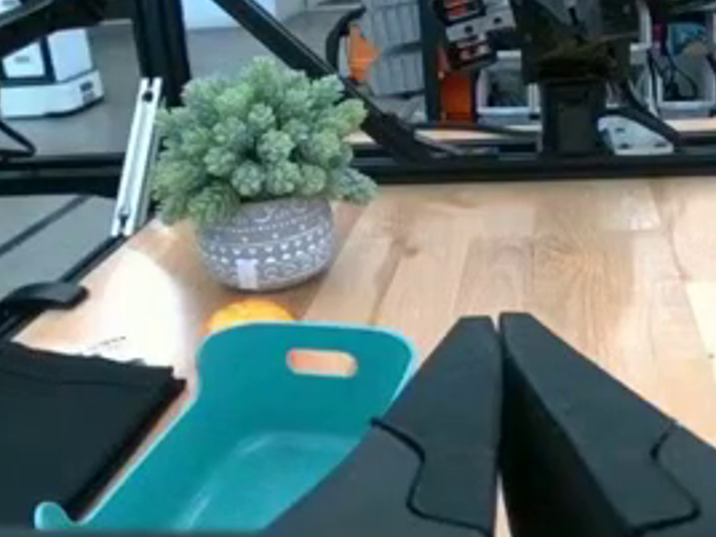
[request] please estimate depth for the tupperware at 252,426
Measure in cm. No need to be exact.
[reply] approximately 41 cm
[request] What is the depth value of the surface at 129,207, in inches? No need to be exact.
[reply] approximately 28 in
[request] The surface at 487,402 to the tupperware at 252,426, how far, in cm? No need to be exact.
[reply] approximately 34 cm
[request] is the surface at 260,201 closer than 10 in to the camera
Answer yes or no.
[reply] no
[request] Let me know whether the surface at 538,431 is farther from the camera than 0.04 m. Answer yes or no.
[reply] yes
